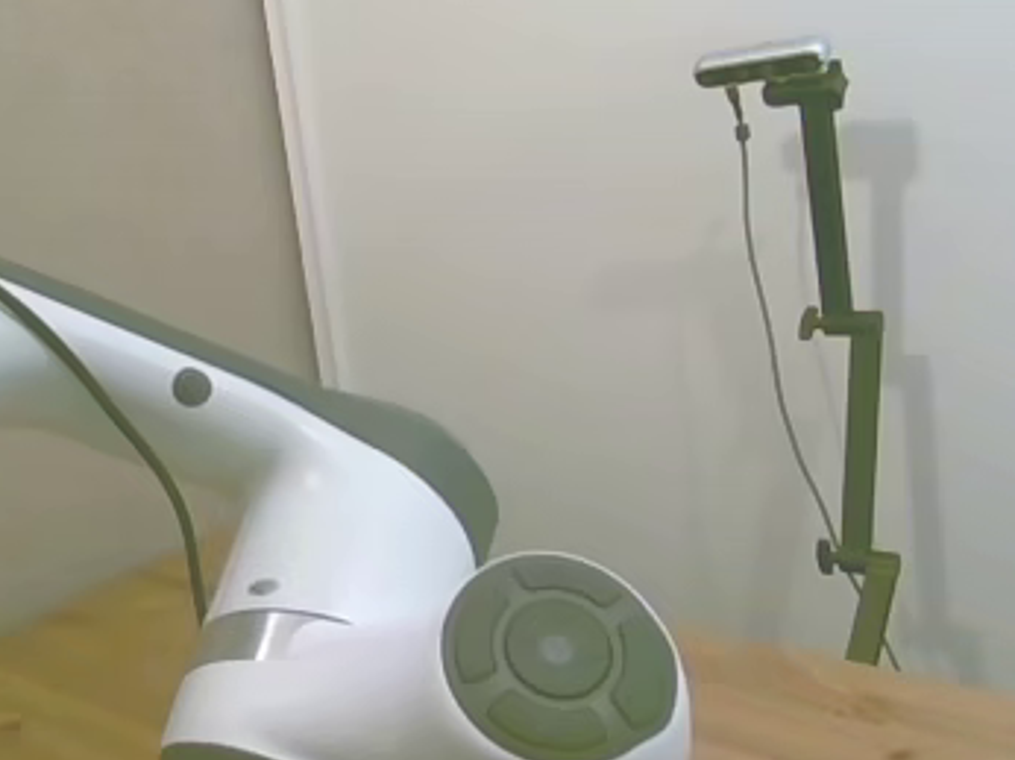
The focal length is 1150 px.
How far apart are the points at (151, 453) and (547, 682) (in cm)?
18.3
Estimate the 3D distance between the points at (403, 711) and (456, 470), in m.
0.119
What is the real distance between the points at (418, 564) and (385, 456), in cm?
4.5
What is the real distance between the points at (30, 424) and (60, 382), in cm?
3.2
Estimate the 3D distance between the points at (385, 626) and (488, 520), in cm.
10.3
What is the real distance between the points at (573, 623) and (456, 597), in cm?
3.6
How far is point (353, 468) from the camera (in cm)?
42.7
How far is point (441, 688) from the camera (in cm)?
33.7
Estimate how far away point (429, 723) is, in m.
0.340
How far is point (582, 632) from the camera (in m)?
0.343
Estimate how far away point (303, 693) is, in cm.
36.5
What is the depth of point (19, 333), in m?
0.379
